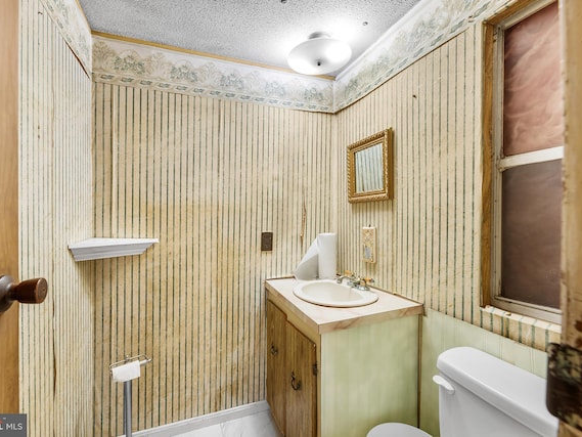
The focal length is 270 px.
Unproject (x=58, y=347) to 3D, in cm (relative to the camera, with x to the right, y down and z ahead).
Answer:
(-94, 52, 107)

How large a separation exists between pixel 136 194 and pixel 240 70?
1.06 metres

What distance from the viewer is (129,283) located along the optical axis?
5.23 feet

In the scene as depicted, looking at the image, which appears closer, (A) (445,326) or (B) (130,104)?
(A) (445,326)

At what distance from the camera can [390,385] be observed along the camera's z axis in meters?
1.30

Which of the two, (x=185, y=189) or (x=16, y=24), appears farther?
(x=185, y=189)

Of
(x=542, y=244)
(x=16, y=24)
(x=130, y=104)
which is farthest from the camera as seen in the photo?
(x=130, y=104)

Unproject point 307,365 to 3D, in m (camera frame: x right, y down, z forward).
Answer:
(0.07, 0.67, 1.25)

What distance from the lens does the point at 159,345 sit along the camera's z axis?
1.65 metres

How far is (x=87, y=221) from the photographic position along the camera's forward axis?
56.8 inches

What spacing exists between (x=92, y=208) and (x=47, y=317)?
28.2 inches

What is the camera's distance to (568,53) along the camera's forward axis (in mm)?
227

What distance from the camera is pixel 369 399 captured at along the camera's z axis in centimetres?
126

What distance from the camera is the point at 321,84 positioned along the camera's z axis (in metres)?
2.04

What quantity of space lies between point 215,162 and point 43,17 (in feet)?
3.17

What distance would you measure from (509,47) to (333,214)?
130cm

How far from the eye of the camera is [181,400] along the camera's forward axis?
1.69m

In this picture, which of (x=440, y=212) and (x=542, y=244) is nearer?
(x=542, y=244)

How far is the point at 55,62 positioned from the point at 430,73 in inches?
63.7

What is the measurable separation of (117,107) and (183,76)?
1.45 ft

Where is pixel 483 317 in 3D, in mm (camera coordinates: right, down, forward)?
(752, 389, 1089)

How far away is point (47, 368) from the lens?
981 mm

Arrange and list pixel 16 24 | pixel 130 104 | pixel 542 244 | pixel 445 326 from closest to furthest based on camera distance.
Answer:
pixel 16 24 < pixel 542 244 < pixel 445 326 < pixel 130 104
